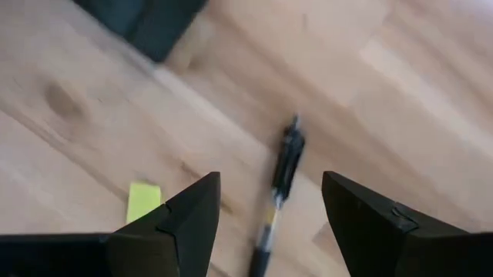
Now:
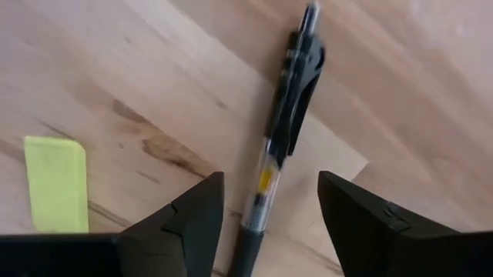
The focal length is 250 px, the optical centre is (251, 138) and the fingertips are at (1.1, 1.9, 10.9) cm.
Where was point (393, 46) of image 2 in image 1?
[347, 134]
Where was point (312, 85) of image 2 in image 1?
[298, 156]
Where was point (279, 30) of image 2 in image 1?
[278, 125]
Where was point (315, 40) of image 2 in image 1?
[298, 132]
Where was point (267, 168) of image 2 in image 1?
[272, 208]
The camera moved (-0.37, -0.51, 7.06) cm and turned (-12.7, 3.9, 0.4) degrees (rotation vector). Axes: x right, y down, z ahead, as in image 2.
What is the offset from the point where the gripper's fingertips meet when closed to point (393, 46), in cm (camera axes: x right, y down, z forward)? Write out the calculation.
Match in image 1: (347, 134)
Lens distortion: small
Corrected for the turn = (347, 134) rotated by (12.7, -3.9, -0.4) degrees = (330, 78)
Parallax in x = 330 - 393 = -63 px
Pixels from centre = 330 - 251 = 79 px
Depth = (focal length × move right - pixels from centre × move ahead) / parallax = (250 × (-0.37) - 79 × 7.06) / (-63) = (-92.5 - 557.74) / (-63) = -650.24 / (-63) = 10.3 cm
Right of the camera = (x - centre x) × depth / focal length = (393 - 251) × 10.3 / 250 = 5.9 cm
Down from the camera = (y - centre y) × depth / focal length = (46 - 138) × 10.3 / 250 = -3.8 cm
From the fingertips = (right, down, depth) - fingertips = (5.9, -3.8, 10.3) - (1.1, 1.9, 10.9) = (4.8, -5.7, -0.6) cm
Is that point where the fingertips would close? no
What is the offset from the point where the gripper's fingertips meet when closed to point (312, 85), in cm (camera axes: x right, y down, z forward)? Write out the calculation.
Match in image 1: (298, 156)
Lens distortion: small
Corrected for the turn = (298, 156) rotated by (12.7, -3.9, -0.4) degrees = (281, 100)
Parallax in x = 281 - 312 = -31 px
Pixels from centre = 281 - 251 = 30 px
Depth = (focal length × move right - pixels from centre × move ahead) / parallax = (250 × (-0.37) - 30 × 7.06) / (-31) = (-92.5 - 211.8) / (-31) = -304.3 / (-31) = 9.8 cm
Right of the camera = (x - centre x) × depth / focal length = (312 - 251) × 9.8 / 250 = 2.4 cm
Down from the camera = (y - centre y) × depth / focal length = (85 - 138) × 9.8 / 250 = -2.1 cm
From the fingertips = (right, down, depth) - fingertips = (2.4, -2.1, 9.8) - (1.1, 1.9, 10.9) = (1.3, -4.0, -1.1) cm
Is that point where the fingertips would close? no
